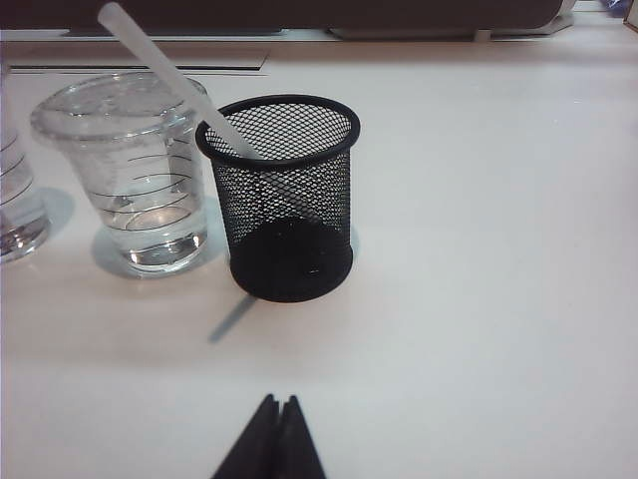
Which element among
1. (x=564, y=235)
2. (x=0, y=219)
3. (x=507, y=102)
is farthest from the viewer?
(x=507, y=102)

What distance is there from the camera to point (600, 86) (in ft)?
1.81

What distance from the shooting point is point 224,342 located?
0.26m

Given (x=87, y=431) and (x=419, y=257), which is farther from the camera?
(x=419, y=257)

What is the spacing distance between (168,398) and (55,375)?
0.07 meters

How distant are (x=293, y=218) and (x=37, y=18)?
29.00 inches

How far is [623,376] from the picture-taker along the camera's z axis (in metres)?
0.23

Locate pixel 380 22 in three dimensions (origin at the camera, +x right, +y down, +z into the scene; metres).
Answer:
(0.085, -0.328, 0.693)

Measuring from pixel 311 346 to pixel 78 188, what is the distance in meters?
0.26

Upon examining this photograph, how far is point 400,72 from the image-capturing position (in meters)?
0.60

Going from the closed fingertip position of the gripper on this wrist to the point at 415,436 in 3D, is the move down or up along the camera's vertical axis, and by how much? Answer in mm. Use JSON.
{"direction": "down", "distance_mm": 55}

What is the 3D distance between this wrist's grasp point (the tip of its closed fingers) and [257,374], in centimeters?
15.0

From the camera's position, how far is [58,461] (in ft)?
0.67

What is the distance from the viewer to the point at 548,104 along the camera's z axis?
1.681 ft

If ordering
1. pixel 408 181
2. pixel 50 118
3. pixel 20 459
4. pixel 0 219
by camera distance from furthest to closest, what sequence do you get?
pixel 408 181, pixel 0 219, pixel 50 118, pixel 20 459

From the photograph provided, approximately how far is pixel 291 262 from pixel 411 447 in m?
0.12

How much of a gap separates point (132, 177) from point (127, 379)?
0.356 ft

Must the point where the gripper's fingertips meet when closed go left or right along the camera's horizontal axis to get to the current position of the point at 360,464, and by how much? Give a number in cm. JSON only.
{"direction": "right", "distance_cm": 2.5}

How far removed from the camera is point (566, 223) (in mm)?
338

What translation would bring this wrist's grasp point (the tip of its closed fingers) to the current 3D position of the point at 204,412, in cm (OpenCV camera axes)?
(-5.0, 4.8, 12.7)

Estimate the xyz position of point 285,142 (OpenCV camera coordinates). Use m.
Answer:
(-0.024, -0.058, 0.275)

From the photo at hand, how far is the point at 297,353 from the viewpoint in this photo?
249 millimetres

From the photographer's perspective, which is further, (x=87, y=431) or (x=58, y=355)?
(x=58, y=355)

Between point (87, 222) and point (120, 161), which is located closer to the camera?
point (120, 161)

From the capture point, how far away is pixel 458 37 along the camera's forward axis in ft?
2.35

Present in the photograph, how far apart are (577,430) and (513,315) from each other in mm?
71

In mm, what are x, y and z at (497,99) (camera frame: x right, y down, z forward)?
(200, -160, 525)
